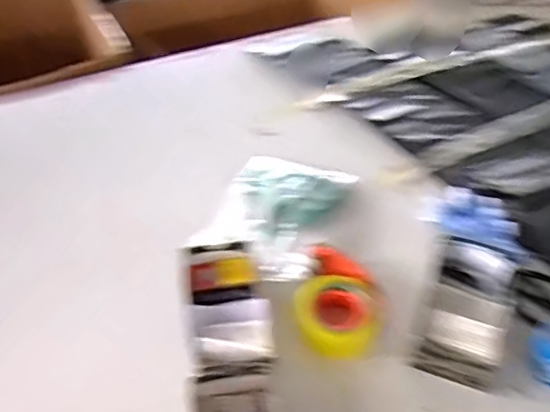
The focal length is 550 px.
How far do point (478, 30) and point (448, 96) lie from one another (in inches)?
15.41

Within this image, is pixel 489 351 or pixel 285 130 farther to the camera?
pixel 285 130

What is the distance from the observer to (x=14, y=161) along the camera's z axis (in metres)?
1.411

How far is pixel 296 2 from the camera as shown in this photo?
2.277m

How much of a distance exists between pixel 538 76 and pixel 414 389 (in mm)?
927

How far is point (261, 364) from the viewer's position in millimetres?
684

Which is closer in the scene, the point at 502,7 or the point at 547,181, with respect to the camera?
the point at 547,181

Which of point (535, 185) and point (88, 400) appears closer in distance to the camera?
point (88, 400)

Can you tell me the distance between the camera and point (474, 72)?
1355 millimetres

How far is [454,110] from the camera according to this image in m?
1.200

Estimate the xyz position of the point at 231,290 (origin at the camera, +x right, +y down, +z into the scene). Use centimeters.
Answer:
(-6.2, 12.1, 78.9)

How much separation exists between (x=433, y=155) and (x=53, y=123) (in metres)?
0.968

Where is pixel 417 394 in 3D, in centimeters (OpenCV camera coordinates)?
(18.2, 24.1, 69.9)

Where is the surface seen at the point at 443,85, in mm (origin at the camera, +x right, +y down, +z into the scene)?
(396, -283, 1301)

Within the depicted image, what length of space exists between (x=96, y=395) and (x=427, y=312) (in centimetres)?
44.7

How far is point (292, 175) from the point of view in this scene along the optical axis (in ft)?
3.315

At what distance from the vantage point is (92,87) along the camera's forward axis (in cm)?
142.0

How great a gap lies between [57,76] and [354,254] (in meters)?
0.921

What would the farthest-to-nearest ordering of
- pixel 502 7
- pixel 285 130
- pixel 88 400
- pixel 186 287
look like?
pixel 502 7 > pixel 285 130 > pixel 186 287 > pixel 88 400

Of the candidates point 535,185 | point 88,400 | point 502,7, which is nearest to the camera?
point 88,400

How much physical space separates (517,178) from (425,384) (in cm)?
48.8

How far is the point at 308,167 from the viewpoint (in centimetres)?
104.4

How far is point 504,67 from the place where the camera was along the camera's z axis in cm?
135.7
